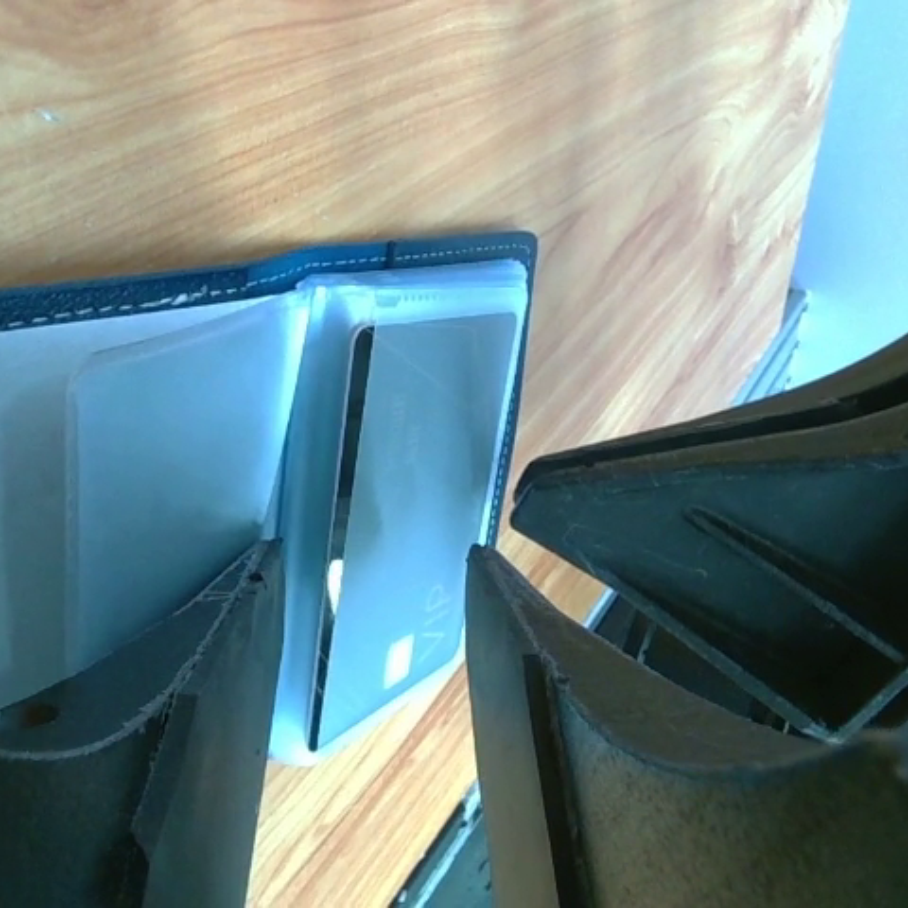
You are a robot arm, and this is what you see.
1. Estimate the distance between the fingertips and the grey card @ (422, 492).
About 2.2 cm straight-line.
